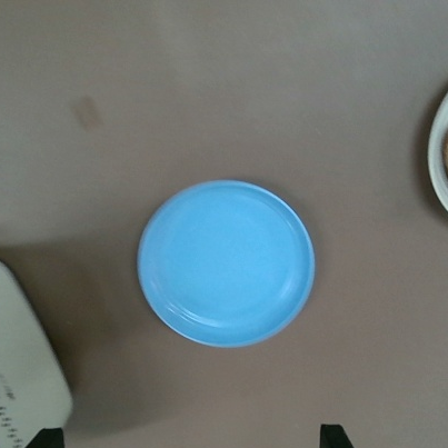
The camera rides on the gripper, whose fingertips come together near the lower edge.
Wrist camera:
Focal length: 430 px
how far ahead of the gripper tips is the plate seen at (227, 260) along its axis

Estimated 34.9 cm.

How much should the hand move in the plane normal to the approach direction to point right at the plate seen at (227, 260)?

Move the gripper 1.5 cm to the right and 4.4 cm up.

